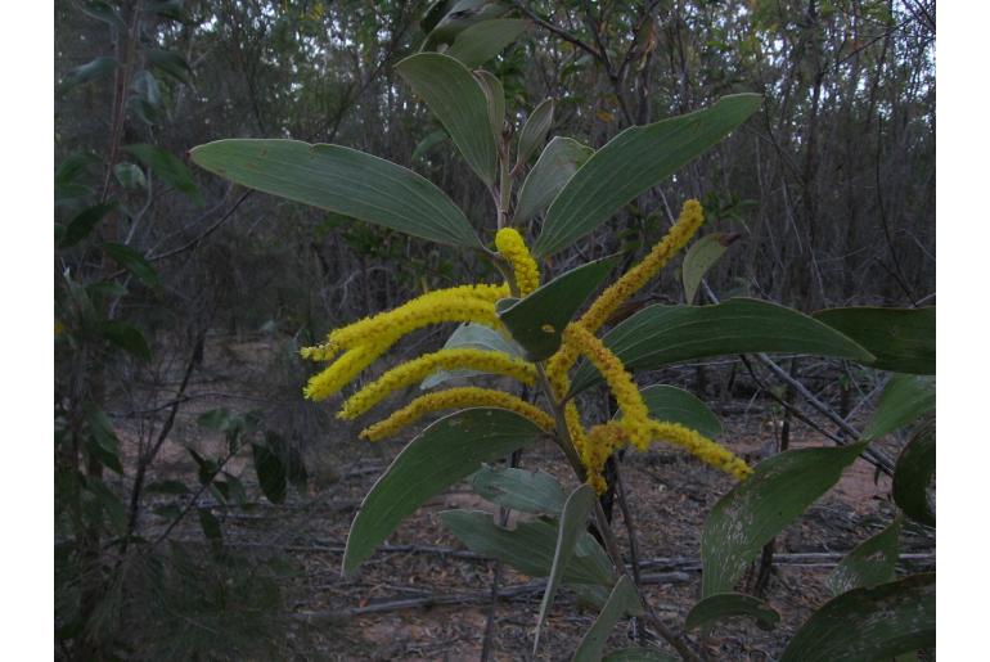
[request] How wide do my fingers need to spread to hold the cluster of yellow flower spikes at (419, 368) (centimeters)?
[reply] roughly 4 cm
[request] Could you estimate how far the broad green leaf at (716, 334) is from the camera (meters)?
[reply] roughly 0.37 m
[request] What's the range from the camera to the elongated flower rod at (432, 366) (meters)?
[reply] roughly 0.39 m
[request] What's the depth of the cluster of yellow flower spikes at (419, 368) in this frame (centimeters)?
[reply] roughly 39 cm
